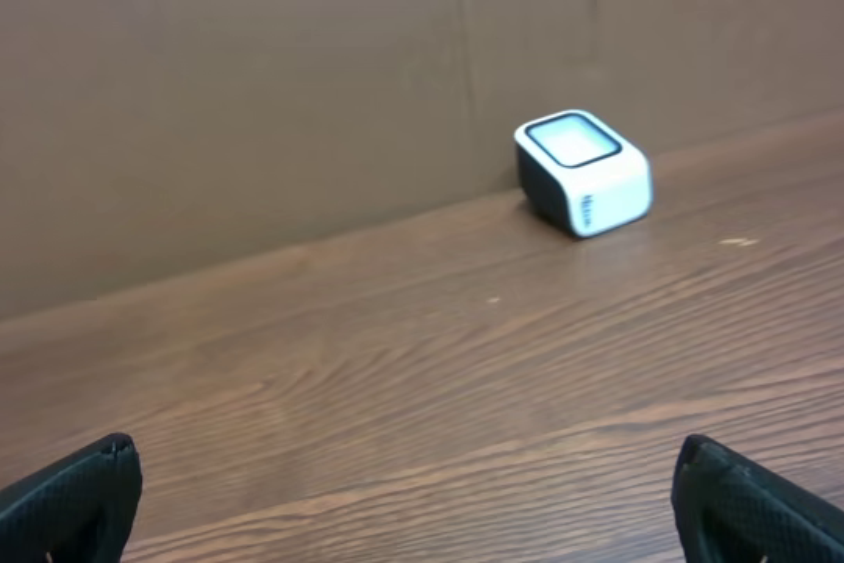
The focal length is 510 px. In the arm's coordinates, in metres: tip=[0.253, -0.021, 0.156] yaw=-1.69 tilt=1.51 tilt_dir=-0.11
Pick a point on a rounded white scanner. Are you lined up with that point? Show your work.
Rounded white scanner: at (582, 166)
Where the gripper would land if lowered vertically: below the image
Offset right in the image ≈ 0.156 m
Offset up in the image ≈ 0.399 m
Image right, in the arm's axes = (cos(yaw), sin(yaw)) = (cos(-1.69), sin(-1.69)) = (-0.119, -0.993)
Image up, in the arm's axes = (-sin(yaw), cos(yaw)) = (0.993, -0.119)
Move = offset right × image right + offset up × image up = 0.156 × (-0.119, -0.993) + 0.399 × (0.993, -0.119) = (0.378, -0.202) m
Goal = tip + move = (0.253, -0.021) + (0.378, -0.202) = (0.631, -0.223) m
Distance to move = √(0.378² + (-0.202)²) = 0.429 m
Lined up (within 0.02 m)? 0.429 ≥ 0.02, so no
